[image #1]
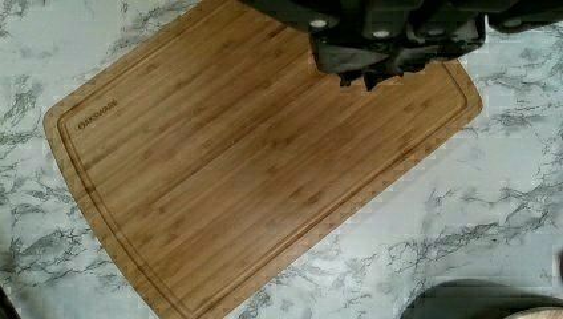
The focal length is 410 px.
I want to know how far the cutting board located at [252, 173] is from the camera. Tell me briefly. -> Depth: 43.2 centimeters.
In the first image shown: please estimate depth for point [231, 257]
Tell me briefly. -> It's about 41.6 centimeters away.
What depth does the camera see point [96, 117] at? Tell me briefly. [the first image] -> 45.4 centimeters, roughly.
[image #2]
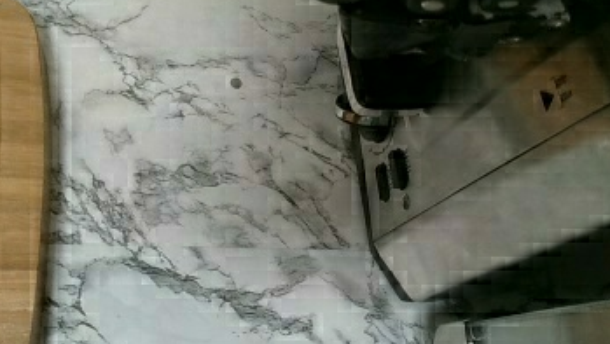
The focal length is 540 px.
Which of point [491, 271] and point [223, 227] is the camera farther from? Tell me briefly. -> Point [223, 227] sits farther back.
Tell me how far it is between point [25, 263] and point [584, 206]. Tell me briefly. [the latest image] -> About 19.1 centimeters apart.
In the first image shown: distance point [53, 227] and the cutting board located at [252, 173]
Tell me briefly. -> Approximately 21.8 centimeters.
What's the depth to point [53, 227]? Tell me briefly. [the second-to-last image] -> Maybe 43.5 centimeters.
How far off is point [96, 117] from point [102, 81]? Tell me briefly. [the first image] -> approx 4.3 centimeters
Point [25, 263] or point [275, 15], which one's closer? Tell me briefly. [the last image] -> point [25, 263]
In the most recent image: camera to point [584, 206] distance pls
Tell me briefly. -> The camera is 13.8 centimeters from point [584, 206].
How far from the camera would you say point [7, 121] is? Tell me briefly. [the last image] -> That's 22.2 centimeters.
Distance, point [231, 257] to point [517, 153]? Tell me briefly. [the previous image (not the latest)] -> Straight line: 32.3 centimeters.
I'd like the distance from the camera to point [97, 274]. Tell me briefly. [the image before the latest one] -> 42.4 centimeters.
